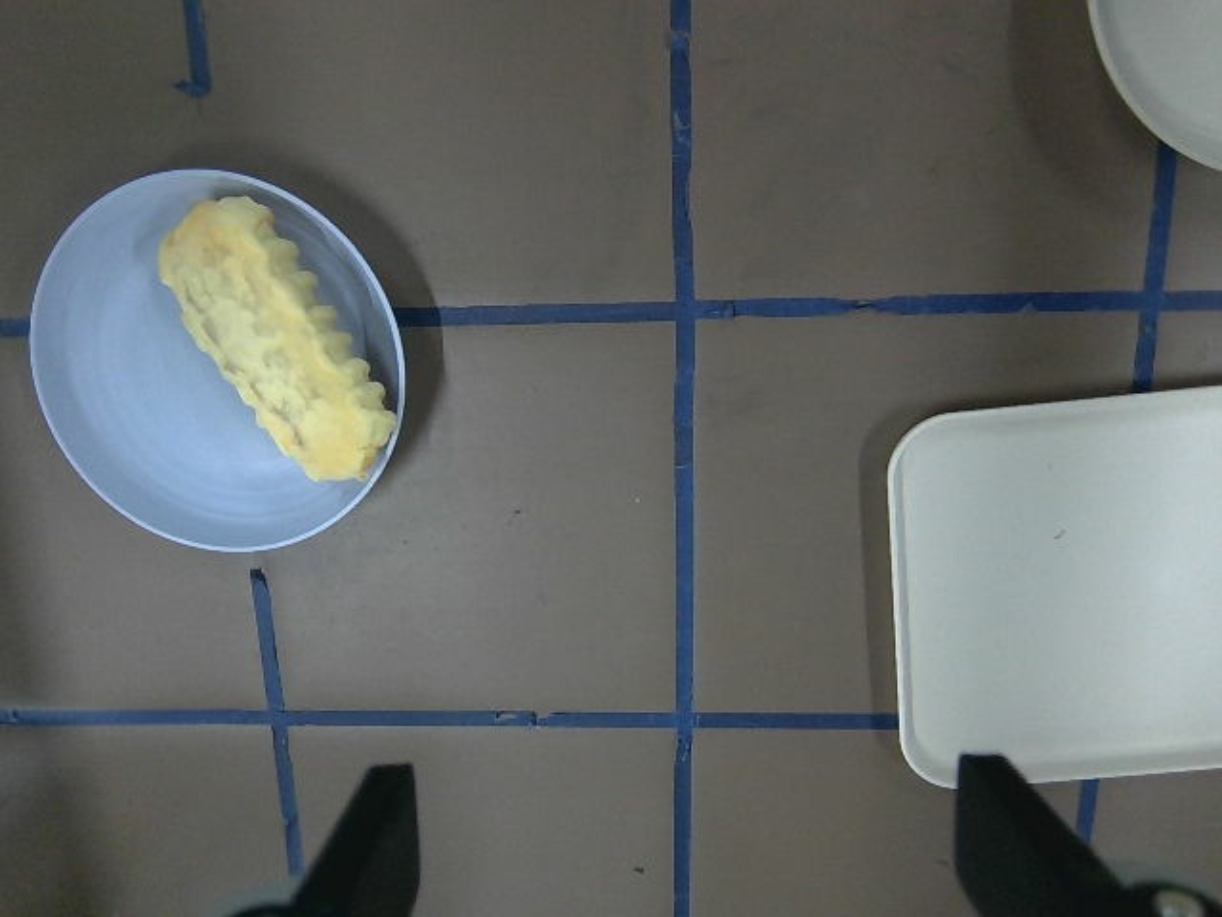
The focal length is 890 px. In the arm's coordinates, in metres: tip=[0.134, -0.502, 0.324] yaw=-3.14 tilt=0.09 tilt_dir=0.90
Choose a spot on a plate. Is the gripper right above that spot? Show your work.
Plate: pixel (142, 411)
Going straight down, the gripper lands at: (671, 455)
Error right in the image ≈ -0.290 m
Error up in the image ≈ 0.029 m
Image right, in the arm's axes = (cos(yaw), sin(yaw)) = (cos(-3.14), sin(-3.14)) = (-1.000, -0.002)
Image up, in the arm's axes = (-sin(yaw), cos(yaw)) = (0.002, -1.000)
Move = error right × image right + error up × image up = -0.290 × (-1.000, -0.002) + 0.029 × (0.002, -1.000) = (0.290, -0.028) m
Target = tip + move = (0.134, -0.502) + (0.290, -0.028) = (0.424, -0.530) m
Length of the move = √(0.290² + (-0.028)²) = 0.291 m
Lined up (within 0.02 m)? 0.291 ≥ 0.02, so no
